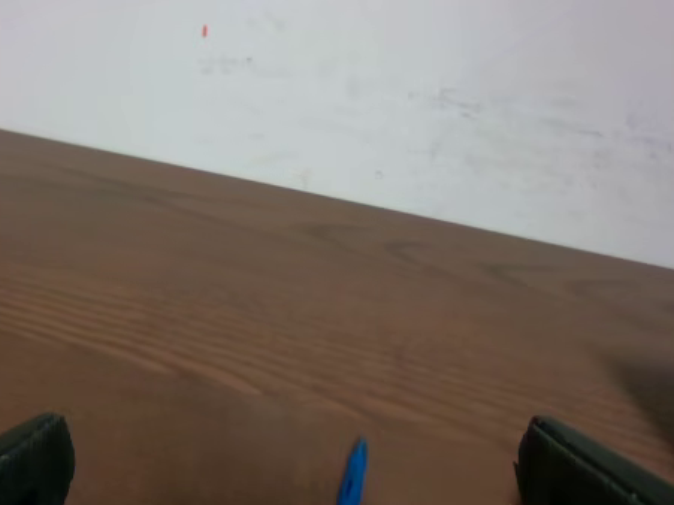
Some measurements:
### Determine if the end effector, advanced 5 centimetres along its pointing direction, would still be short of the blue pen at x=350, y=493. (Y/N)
Y

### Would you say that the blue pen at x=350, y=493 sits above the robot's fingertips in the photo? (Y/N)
N.

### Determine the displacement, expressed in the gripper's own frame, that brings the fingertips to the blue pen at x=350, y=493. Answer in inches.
The hand-frame displacement from the fingertips to the blue pen at x=350, y=493 is 1.3 inches right, 6.2 inches down and 4.5 inches forward.

